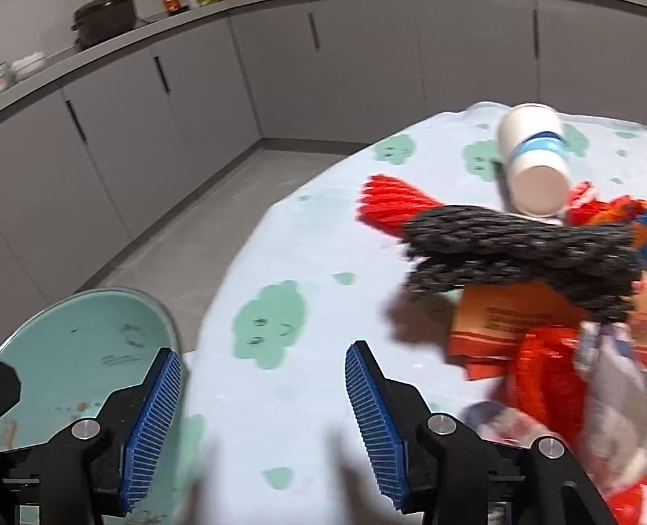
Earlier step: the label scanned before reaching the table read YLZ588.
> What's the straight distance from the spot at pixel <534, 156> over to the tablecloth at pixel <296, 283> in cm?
20.6
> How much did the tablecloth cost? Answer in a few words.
Can't tell from the photo.
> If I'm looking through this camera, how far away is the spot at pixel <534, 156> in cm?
26.4
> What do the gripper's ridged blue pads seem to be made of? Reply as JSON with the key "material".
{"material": "rubber or soft plastic"}
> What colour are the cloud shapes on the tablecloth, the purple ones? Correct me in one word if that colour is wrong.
Green
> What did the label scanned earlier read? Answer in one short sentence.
The label read YLZ588.
